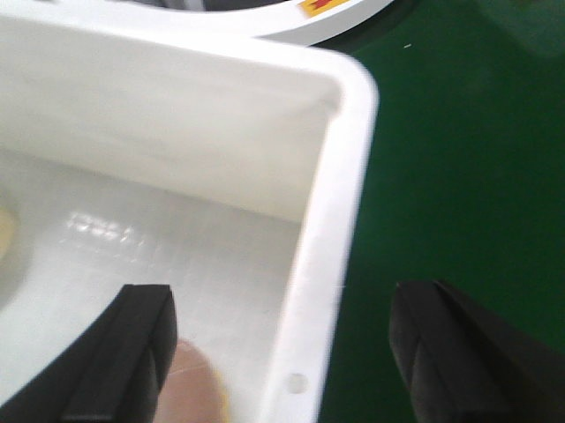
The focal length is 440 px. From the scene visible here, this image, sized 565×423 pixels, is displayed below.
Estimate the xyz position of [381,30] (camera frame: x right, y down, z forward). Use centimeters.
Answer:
(11.8, -18.9, 49.8)

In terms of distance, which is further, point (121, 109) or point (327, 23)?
point (327, 23)

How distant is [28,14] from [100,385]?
237mm

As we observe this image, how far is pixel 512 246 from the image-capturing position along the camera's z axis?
396 millimetres

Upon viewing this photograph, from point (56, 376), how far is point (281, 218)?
1.081 feet

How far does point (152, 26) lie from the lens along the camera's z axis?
22.5cm

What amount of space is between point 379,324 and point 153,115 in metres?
0.252

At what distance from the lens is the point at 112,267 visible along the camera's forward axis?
40.1 cm

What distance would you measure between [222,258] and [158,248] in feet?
0.201

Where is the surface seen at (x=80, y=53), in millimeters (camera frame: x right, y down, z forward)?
(-116, -85, 260)

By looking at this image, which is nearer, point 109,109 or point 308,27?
point 109,109

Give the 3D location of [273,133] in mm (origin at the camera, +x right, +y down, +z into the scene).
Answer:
(-3, -40, 276)

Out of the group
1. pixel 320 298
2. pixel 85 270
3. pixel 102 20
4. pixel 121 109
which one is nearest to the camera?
pixel 320 298

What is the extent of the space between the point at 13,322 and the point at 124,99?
0.239 metres

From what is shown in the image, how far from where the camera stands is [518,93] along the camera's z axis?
1.497 ft

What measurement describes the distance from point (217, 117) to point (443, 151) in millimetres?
257

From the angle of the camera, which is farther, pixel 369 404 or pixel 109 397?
pixel 369 404

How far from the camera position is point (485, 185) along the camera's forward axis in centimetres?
42.0

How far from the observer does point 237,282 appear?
0.388 metres

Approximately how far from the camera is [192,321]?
379mm

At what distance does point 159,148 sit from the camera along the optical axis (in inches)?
13.73

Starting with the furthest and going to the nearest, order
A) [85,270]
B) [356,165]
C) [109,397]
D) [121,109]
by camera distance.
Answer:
[85,270], [121,109], [356,165], [109,397]

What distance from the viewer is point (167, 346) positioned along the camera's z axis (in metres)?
0.106
